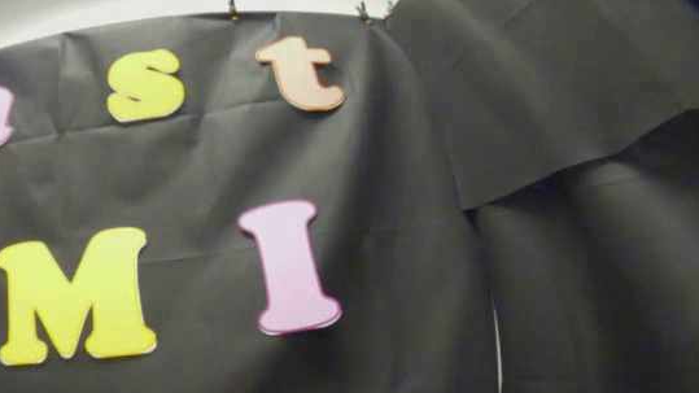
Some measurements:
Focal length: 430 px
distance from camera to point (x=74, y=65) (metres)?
0.899
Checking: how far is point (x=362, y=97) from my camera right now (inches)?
40.9
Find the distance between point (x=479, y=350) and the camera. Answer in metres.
0.811
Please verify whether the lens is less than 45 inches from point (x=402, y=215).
yes
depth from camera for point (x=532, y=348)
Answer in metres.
0.719
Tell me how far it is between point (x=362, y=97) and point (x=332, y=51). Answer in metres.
0.220
